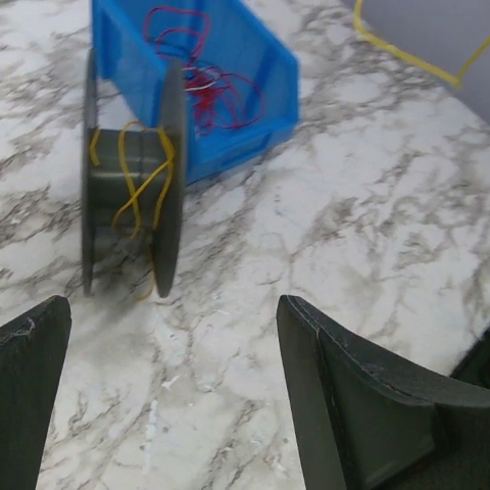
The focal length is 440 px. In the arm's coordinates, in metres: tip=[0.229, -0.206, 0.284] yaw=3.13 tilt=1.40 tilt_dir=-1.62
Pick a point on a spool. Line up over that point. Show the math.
Spool: pixel (104, 181)
Going straight down, the gripper lands at: (130, 426)
Gap right in the image ~ -0.037 m
Gap up in the image ~ 0.149 m
Image right, in the arm's axes = (cos(yaw), sin(yaw)) = (cos(3.13), sin(3.13)) = (-1.000, 0.012)
Image up, in the arm's axes = (-sin(yaw), cos(yaw)) = (-0.012, -1.000)
Move = gap right * image right + gap up * image up = -0.037 * (-1.000, 0.012) + 0.149 * (-0.012, -1.000) = (0.035, -0.149) m
Goal = tip + move = (0.229, -0.206) + (0.035, -0.149) = (0.264, -0.355) m
Distance to move = sqrt(0.035**2 + (-0.149)**2) = 0.153 m
Lined up before moving (within 0.02 m)? 0.153 >= 0.02, so no
